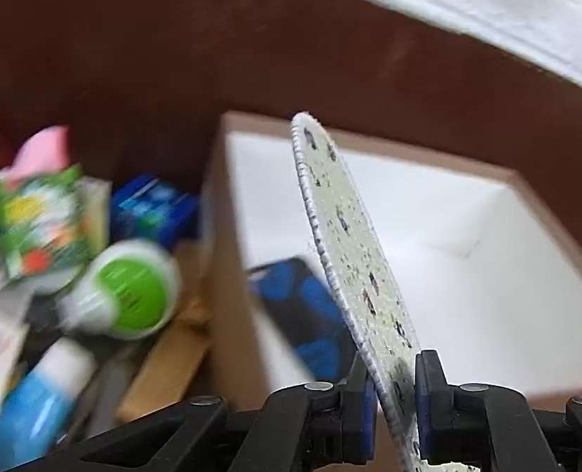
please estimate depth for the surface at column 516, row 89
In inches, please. 17.6 in
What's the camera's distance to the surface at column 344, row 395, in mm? 103 mm
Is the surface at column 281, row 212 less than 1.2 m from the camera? yes
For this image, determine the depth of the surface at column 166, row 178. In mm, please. 439 mm
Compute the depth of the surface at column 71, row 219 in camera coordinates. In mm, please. 313 mm
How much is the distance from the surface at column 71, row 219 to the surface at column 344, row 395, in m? 0.262 m
